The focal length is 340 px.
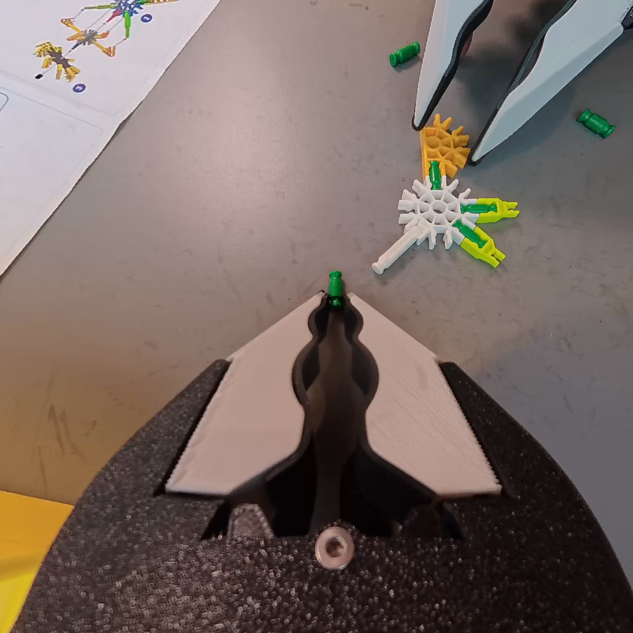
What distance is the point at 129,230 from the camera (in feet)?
0.58

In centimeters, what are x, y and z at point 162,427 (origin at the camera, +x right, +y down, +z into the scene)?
(-3.5, 2.5, 7.8)

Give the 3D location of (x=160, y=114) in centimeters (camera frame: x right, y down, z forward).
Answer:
(-8.4, -10.9, 19.8)

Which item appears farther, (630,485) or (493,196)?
(493,196)

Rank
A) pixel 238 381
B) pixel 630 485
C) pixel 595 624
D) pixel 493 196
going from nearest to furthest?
1. pixel 595 624
2. pixel 238 381
3. pixel 630 485
4. pixel 493 196

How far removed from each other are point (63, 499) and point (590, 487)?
20.9 centimetres

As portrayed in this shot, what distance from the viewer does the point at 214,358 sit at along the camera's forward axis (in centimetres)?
15.2

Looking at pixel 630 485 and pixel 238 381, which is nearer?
pixel 238 381

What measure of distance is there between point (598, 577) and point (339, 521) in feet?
0.31

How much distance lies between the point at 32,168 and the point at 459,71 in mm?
237

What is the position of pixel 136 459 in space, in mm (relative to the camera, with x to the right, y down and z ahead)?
(-37, 30, 71)

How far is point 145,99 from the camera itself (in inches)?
7.96

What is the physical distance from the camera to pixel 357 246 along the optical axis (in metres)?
0.17

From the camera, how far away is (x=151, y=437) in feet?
0.25

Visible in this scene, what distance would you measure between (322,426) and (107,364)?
99 millimetres

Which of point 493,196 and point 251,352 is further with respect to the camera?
point 493,196

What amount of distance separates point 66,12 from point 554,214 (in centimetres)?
30.6

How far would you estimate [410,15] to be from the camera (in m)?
0.21

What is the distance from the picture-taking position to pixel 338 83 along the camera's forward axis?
197 mm

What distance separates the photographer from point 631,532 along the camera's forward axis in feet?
0.38

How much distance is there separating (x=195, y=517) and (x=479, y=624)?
1.84 inches

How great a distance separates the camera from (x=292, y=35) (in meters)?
0.21

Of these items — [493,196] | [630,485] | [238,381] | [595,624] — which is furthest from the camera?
[493,196]
